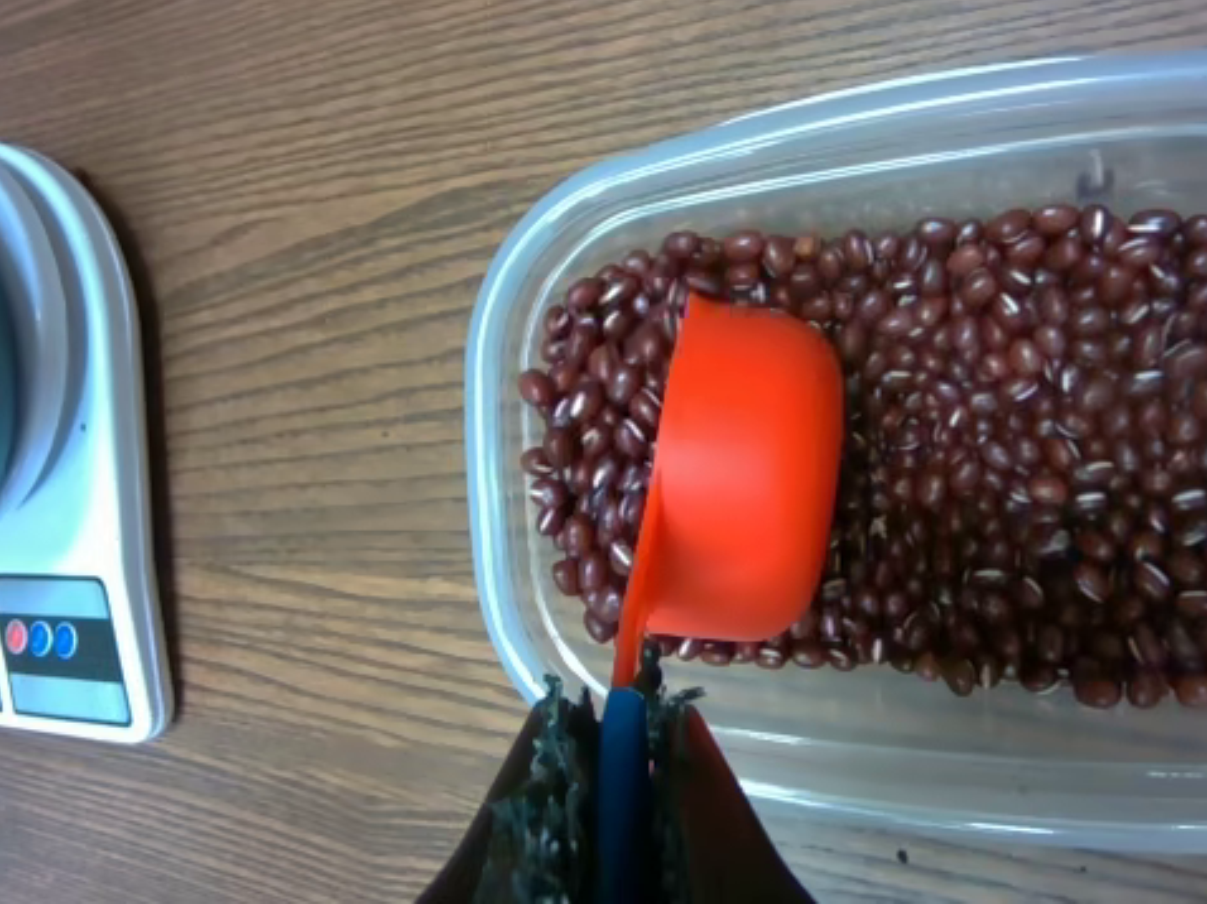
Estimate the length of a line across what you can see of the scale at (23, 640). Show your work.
Real size: about 21.4 cm
Edges: (23, 150), (23, 728)
Size in the image = 728 - 150 = 578 px
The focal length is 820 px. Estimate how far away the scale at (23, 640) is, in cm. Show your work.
Distance = focal length * real size / size in the image = 820 * 21.4 / 578 = 30.4 cm
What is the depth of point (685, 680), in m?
0.221
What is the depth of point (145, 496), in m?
0.289
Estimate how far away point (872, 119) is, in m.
0.130
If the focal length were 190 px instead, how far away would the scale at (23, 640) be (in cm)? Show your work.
Distance = focal length * real size / size in the image = 190 * 21.4 / 578 = 7.0 cm
